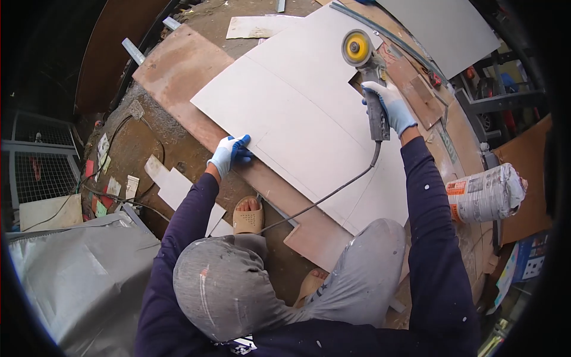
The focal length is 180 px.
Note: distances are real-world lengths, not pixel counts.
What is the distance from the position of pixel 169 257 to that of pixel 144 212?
610 mm

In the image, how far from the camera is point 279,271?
68.7 centimetres

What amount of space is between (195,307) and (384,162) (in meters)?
0.719

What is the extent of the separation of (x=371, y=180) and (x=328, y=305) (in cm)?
45.0

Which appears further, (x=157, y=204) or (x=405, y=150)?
(x=157, y=204)

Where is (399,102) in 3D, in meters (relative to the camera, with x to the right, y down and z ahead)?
(0.263, -0.155, 0.312)

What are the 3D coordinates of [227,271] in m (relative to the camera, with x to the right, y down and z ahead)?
(-0.059, 0.112, 0.182)

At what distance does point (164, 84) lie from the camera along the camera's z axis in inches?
22.65

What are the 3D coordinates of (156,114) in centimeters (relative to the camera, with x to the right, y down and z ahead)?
(-55.7, -27.1, 66.5)

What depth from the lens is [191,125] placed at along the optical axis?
1.887ft

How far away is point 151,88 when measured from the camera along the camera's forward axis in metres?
0.571

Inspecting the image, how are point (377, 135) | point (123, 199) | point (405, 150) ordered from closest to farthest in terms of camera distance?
point (405, 150)
point (377, 135)
point (123, 199)

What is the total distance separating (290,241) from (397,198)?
457 mm

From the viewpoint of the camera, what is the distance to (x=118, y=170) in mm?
657

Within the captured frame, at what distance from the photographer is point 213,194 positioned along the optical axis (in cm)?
42.7

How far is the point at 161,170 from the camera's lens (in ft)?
2.185

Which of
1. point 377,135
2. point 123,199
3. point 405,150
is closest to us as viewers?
point 405,150

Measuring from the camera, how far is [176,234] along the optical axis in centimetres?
29.1

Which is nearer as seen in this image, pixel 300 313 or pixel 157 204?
pixel 300 313

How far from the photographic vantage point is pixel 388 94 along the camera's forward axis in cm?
32.2

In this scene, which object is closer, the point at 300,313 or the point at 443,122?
the point at 300,313

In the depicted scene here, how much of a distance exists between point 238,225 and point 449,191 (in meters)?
1.056

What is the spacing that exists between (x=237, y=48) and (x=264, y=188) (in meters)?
0.654
